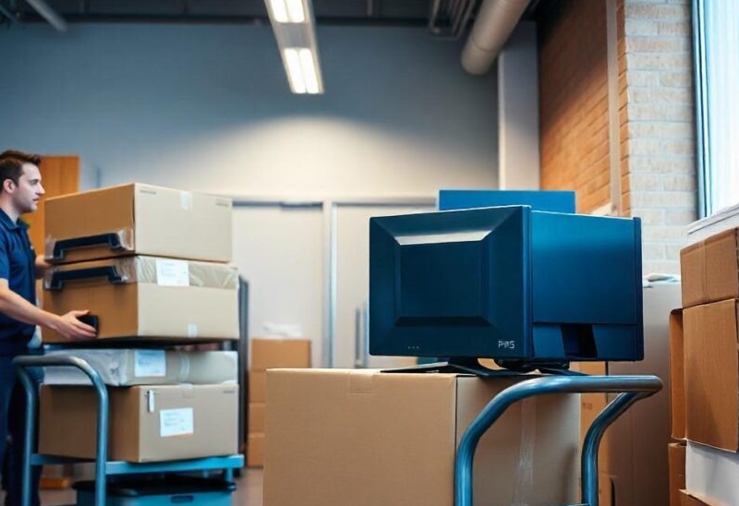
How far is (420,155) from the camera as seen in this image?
722 cm

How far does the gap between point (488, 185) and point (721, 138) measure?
3.15 metres

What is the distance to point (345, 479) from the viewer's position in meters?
1.96

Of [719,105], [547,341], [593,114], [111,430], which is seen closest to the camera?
[547,341]

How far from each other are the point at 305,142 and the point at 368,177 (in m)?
0.54

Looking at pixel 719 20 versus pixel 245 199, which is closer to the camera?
pixel 719 20

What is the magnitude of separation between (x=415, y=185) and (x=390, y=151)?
0.32 m

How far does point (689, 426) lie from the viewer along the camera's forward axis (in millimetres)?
2449

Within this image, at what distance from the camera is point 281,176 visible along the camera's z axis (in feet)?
23.7

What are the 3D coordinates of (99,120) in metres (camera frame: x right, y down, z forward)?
(-2.00, -0.98, 7.19)

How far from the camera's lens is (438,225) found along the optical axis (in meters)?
1.96

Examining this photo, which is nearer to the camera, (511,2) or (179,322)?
(179,322)

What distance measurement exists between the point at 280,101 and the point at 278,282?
1357 millimetres

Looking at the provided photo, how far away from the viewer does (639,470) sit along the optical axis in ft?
11.1

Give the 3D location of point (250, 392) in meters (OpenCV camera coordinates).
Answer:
(-0.81, 0.95, 6.58)

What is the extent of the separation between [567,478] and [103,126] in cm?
583

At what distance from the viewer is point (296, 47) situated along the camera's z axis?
18.6 feet

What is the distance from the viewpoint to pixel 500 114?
264 inches

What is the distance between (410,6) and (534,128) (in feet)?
4.90

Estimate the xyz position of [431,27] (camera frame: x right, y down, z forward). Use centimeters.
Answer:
(44, -161, 694)

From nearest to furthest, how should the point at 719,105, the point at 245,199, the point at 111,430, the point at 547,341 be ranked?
the point at 547,341 → the point at 111,430 → the point at 719,105 → the point at 245,199

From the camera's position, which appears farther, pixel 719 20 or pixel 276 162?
pixel 276 162

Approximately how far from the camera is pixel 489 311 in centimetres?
186
